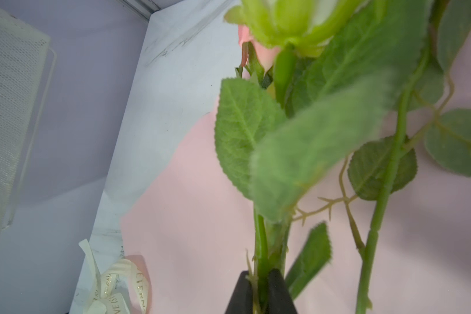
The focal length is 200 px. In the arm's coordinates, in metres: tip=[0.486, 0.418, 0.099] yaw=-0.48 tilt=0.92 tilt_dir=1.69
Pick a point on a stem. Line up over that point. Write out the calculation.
Stem: pixel (260, 241)
Spot straight below the gripper: (311, 257)
Error right in the picture ≈ 0.009 m (measured parallel to the ground, though from here the point appears left of the landing spot)
Error up in the picture ≈ 0.017 m
Picture right, in the arm's axes = (cos(yaw), sin(yaw)) = (cos(-0.48), sin(-0.48)) = (0.887, -0.462)
Picture up, in the arm's axes = (-sin(yaw), cos(yaw)) = (0.462, 0.887)
Move = error right · picture right + error up · picture up = 0.009 · (0.887, -0.462) + 0.017 · (0.462, 0.887) = (0.016, 0.011) m
Goal = tip + move = (0.486, 0.418) + (0.016, 0.011) = (0.502, 0.429) m
Length of the move = √(0.016² + 0.011²) = 0.019 m
Lined up to begin with (within 0.02 m)? 0.019 < 0.02, so yes
